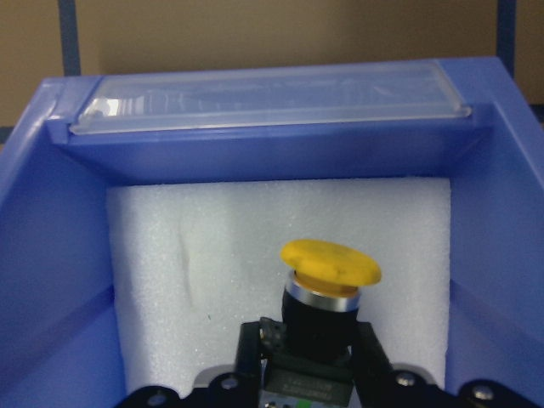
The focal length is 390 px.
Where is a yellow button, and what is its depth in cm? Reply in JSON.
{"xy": [329, 268], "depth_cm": 14.0}
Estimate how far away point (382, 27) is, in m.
0.213
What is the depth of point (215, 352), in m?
0.204
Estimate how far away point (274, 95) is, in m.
0.163
